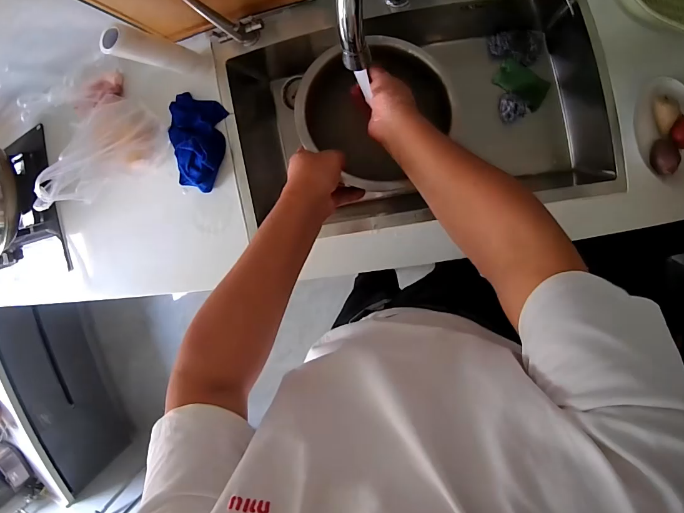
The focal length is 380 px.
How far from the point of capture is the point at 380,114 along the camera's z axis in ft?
1.537

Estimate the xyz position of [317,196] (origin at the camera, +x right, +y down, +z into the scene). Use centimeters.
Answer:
(-2.9, -7.1, 44.7)

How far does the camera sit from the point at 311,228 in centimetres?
44.8

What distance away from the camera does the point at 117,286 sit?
834mm

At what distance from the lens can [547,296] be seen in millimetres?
273

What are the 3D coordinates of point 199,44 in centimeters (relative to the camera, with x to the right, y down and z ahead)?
(-27.8, -41.9, 63.9)

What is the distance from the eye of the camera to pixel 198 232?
0.742m

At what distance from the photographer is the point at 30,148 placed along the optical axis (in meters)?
0.790

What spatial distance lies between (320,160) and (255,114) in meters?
0.507

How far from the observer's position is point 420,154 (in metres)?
0.424

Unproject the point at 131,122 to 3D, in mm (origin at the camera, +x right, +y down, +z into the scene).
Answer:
(-393, -249, 610)

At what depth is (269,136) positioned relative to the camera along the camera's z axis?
0.877m

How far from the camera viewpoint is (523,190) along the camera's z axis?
1.181 feet
